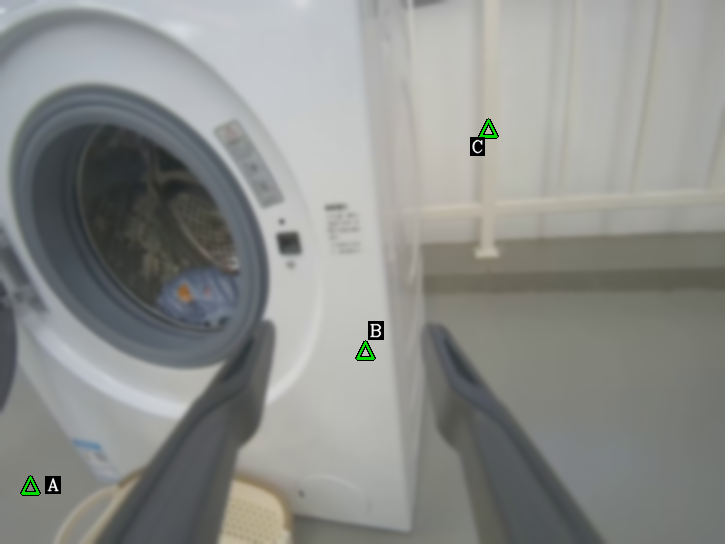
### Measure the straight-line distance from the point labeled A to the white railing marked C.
about 129.2cm

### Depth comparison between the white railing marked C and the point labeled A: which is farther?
the white railing marked C

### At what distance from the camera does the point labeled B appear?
about 37.1cm

